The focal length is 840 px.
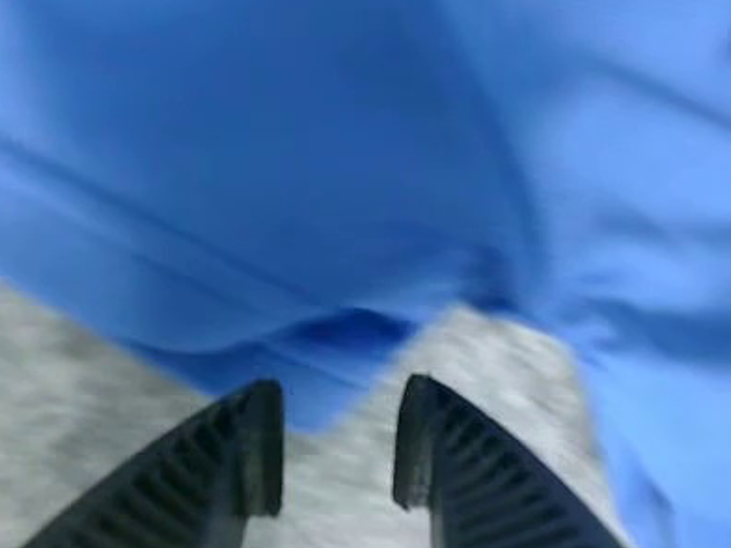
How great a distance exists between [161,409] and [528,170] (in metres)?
0.08

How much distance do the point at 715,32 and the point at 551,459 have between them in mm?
89

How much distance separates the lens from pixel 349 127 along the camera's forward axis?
15.4 centimetres

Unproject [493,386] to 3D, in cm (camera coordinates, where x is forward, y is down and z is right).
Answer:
(16.1, 2.2, 2.4)

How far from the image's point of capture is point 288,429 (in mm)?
157

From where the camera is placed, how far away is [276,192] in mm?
152

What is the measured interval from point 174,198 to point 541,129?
70mm

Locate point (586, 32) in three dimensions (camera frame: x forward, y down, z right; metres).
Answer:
(0.160, -0.047, 0.043)

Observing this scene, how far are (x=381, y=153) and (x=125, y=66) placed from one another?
0.158 ft

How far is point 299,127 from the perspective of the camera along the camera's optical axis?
153 mm

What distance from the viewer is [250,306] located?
152 mm

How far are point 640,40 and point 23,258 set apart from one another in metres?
0.12

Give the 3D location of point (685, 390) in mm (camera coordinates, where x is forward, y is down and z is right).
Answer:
(157, 22, 60)

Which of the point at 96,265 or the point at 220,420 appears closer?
the point at 220,420

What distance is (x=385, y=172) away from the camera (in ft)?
0.50

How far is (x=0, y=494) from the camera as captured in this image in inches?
5.97

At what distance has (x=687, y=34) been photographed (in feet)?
0.53

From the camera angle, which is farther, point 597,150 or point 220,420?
point 597,150

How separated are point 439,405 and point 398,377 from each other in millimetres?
37

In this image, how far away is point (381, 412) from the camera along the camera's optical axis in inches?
6.26

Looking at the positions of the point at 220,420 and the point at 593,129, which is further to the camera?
the point at 593,129
